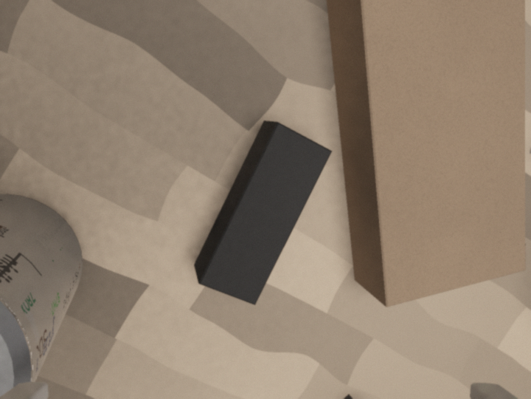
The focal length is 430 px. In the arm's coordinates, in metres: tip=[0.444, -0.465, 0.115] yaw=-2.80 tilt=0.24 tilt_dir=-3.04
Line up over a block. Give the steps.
Block: at (260, 211)
Going straight down, the gripper lands at: (198, 225)
Offset right in the image ≈ 0.029 m
Offset up in the image ≈ 0.014 m
Image right, in the arm's axes = (cos(yaw), sin(yaw)) = (cos(-2.80), sin(-2.80)) = (-0.942, -0.335)
Image up, in the arm's axes = (-sin(yaw), cos(yaw)) = (0.335, -0.942)
Move = offset right × image right + offset up × image up = 0.029 × (-0.942, -0.335) + 0.014 × (0.335, -0.942) = (-0.023, -0.023) m
Goal = tip + move = (0.444, -0.465) + (-0.023, -0.023) = (0.421, -0.488) m
Length of the move = √((-0.023)² + (-0.023)²) = 0.033 m
Already lined up (within 0.02 m)? 0.033 ≥ 0.02, so no
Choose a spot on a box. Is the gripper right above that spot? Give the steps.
Box: at (431, 141)
Going straight down, the gripper lands at: (198, 225)
Offset right in the image ≈ 0.120 m
Offset up in the image ≈ 0.051 m
Image right, in the arm's axes = (cos(yaw), sin(yaw)) = (cos(-2.80), sin(-2.80)) = (-0.942, -0.335)
Image up, in the arm's axes = (-sin(yaw), cos(yaw)) = (0.335, -0.942)
Move = offset right × image right + offset up × image up = 0.120 × (-0.942, -0.335) + 0.051 × (0.335, -0.942) = (-0.096, -0.088) m
Goal = tip + move = (0.444, -0.465) + (-0.096, -0.088) = (0.348, -0.553) m
Length of the move = √((-0.096)² + (-0.088)²) = 0.130 m
Lined up (within 0.02 m)? 0.130 ≥ 0.02, so no
